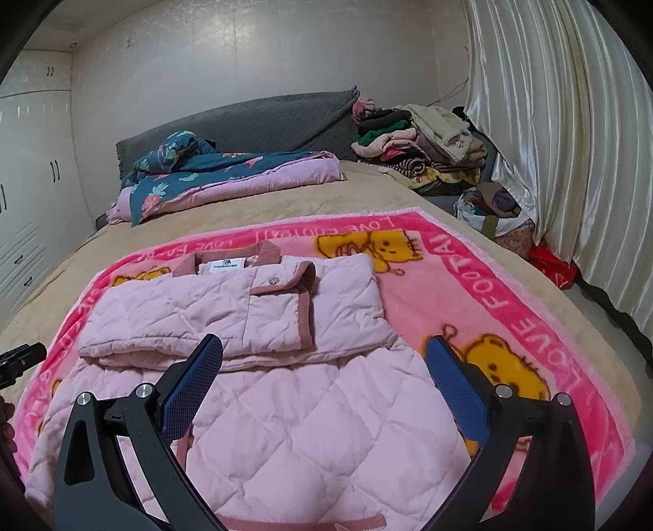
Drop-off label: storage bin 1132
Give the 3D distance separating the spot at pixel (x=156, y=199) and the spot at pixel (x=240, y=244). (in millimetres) 887 mm
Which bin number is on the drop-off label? Bin 1132
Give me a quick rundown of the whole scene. Wide-angle view of a bedroom, with a folded pale pink quilted garment lying on a pink blanket with yellow cartoon figures on the bed. Behind it are a folded blue and lilac bedding bundle, a grey headboard and a stack of folded clothes. White cabinets stand on the left, shiny pale curtains hang on the right, and black gripper jaws with blue pads reach in from the bottom.
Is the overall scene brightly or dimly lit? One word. Brightly
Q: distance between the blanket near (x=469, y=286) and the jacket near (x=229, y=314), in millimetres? 401 mm
